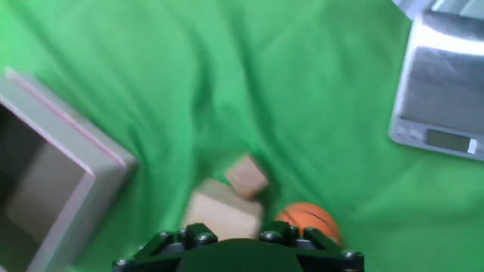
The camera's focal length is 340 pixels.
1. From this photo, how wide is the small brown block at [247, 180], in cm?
3.2 cm
